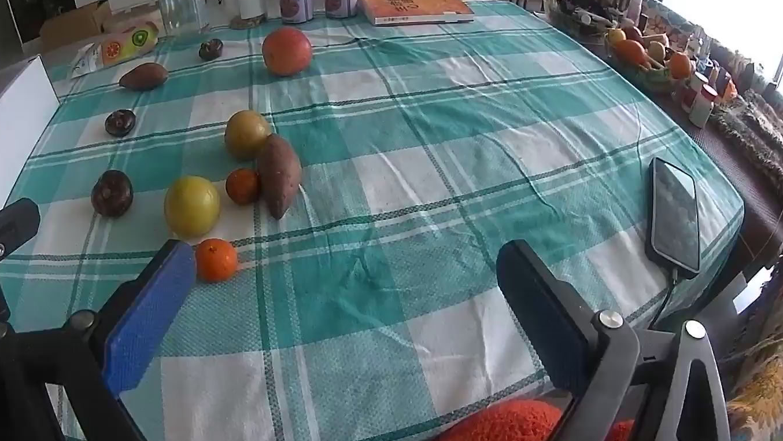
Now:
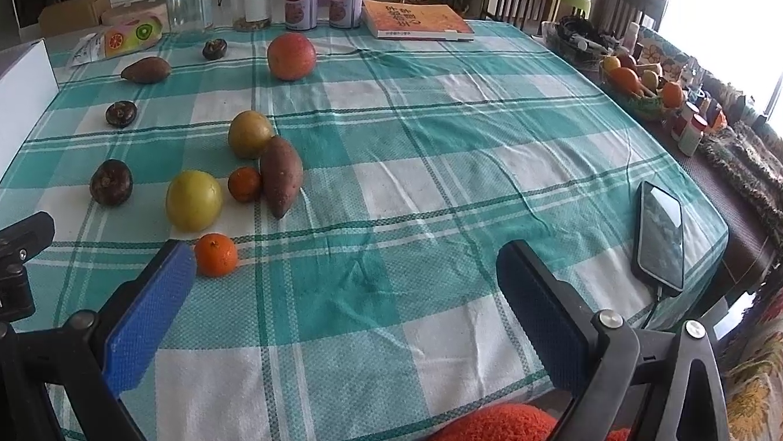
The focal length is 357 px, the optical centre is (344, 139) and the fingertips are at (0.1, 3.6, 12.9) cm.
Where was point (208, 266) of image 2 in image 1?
[208, 272]
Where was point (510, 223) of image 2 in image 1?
[518, 210]
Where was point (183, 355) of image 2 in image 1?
[187, 362]
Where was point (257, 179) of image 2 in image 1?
[255, 179]
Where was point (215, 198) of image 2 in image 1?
[213, 202]
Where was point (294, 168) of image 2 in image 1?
[291, 166]
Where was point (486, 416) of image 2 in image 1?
[494, 415]
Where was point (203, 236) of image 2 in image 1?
[203, 241]
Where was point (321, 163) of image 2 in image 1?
[320, 159]
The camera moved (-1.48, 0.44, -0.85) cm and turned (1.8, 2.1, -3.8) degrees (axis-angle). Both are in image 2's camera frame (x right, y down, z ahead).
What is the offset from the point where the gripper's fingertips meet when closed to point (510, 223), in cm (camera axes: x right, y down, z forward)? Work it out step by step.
In image 1: (518, 210)
Lens distortion: too large to triangulate
Estimated depth: about 30.4 cm
Right of the camera: about 15.7 cm
Down from the camera: about 7.9 cm
Offset = (right, down, depth) - fingertips = (15.7, 7.9, 30.4) - (0.1, 3.6, 12.9) = (15.6, 4.3, 17.5) cm
Would closing now pinch that exact spot? no
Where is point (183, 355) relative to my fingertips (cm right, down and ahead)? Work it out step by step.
In image 1: (187, 362)
Lens distortion: too large to triangulate
Estimated depth: about 19.3 cm
Right of the camera: about -11.0 cm
Down from the camera: about 14.7 cm
Offset = (right, down, depth) - fingertips = (-11.0, 14.7, 19.3) - (0.1, 3.6, 12.9) = (-11.1, 11.1, 6.4) cm
Would closing now pinch that exact spot? no
